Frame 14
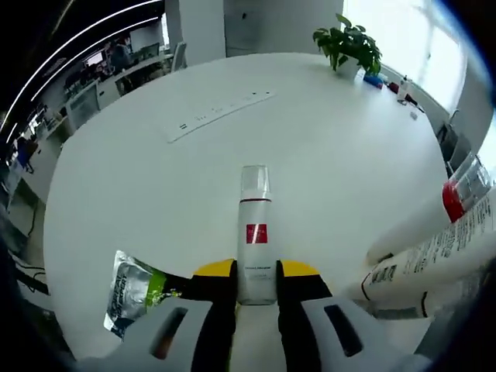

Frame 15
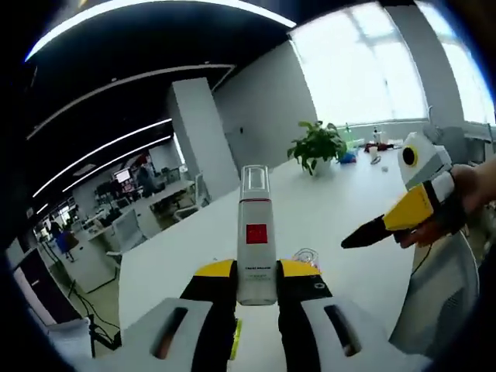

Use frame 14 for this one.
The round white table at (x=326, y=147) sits 25.1 cm from the camera.
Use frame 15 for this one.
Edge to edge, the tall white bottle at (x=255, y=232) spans 2.5 cm.
